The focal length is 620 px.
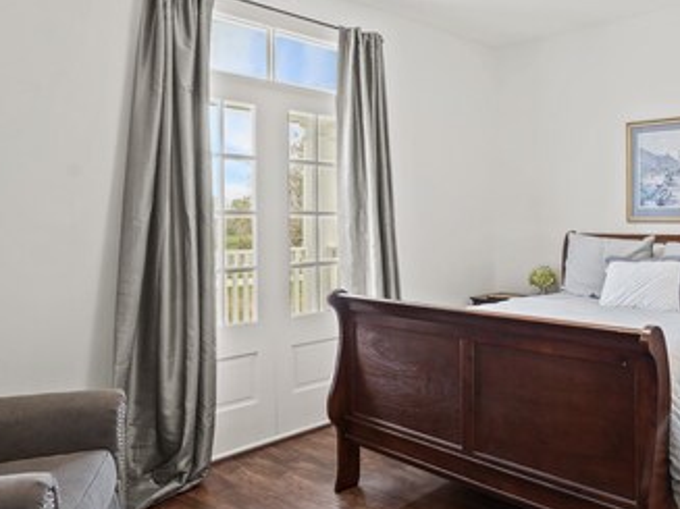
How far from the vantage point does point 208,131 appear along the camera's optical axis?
333 cm

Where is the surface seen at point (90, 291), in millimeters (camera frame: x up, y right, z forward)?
(-169, -1104, 3145)

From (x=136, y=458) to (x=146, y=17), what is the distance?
2.08 meters

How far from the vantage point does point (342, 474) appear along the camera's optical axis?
3069 mm

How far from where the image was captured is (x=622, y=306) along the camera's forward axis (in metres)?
3.34

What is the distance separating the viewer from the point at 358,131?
12.8ft

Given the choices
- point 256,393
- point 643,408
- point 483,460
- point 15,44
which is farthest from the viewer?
point 256,393

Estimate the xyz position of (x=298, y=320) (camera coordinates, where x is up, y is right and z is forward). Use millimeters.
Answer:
(-401, -220, 3881)

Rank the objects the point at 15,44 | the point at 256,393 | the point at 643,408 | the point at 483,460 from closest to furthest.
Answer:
the point at 643,408 → the point at 483,460 → the point at 15,44 → the point at 256,393

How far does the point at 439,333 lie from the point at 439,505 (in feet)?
2.75

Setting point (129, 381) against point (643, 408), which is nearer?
point (643, 408)

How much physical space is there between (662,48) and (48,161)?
3.68 metres

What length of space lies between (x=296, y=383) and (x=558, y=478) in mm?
2036

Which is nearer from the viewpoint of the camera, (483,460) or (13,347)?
(483,460)

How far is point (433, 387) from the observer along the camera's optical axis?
265 cm

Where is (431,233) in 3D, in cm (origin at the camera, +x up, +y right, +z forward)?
(15, 69, 453)

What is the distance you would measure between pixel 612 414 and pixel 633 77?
9.84 ft

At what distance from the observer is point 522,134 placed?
15.8 feet

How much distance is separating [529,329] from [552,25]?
10.0 feet

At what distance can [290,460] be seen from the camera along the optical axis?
353 centimetres

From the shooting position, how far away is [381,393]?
9.53 feet

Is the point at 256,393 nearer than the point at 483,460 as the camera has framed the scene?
No

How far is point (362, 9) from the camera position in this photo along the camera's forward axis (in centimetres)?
409
